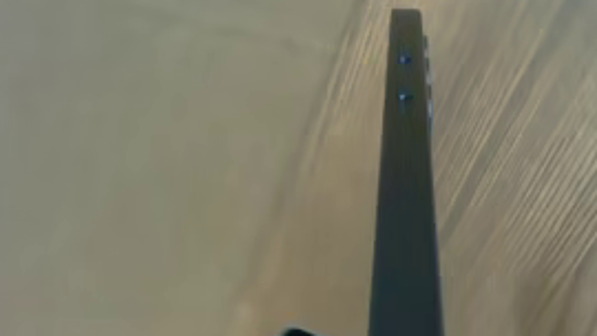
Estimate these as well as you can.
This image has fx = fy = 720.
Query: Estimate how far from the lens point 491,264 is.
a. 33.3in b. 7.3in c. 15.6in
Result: c. 15.6in
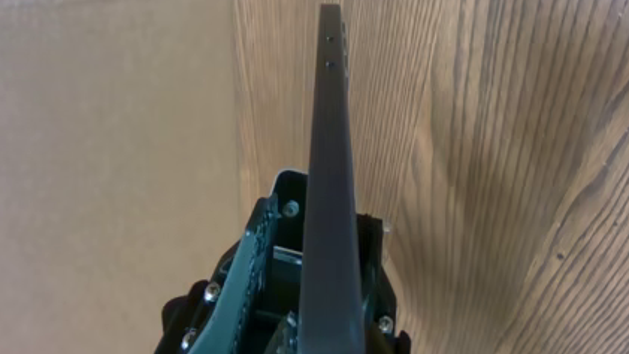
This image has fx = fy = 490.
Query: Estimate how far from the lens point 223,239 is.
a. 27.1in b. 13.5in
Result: a. 27.1in
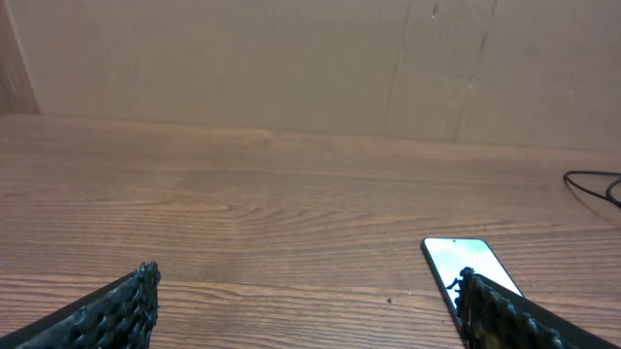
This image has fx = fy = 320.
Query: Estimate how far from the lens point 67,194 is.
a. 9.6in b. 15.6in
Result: b. 15.6in
